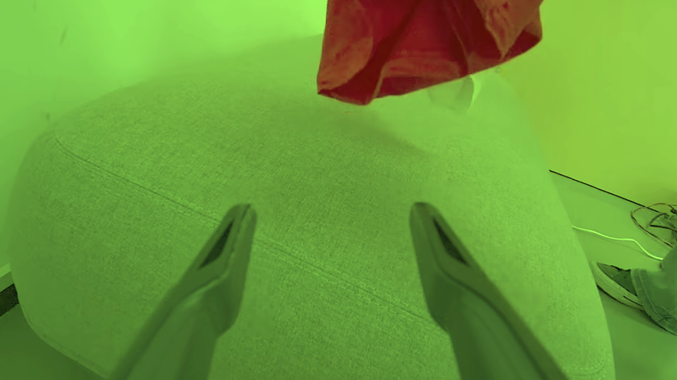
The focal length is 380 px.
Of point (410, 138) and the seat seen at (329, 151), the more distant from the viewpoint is point (410, 138).
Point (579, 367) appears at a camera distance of 27.4 cm.
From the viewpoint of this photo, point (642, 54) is 134.1 cm away.
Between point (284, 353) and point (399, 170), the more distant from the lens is point (399, 170).
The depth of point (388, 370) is 26.5 cm.
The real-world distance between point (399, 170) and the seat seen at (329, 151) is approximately 6.9 cm.
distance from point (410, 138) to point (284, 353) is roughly 25.8 cm
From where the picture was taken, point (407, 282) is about 27.9 cm away.
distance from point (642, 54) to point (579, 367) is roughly 152.6 cm
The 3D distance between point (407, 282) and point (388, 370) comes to 6.1 cm.
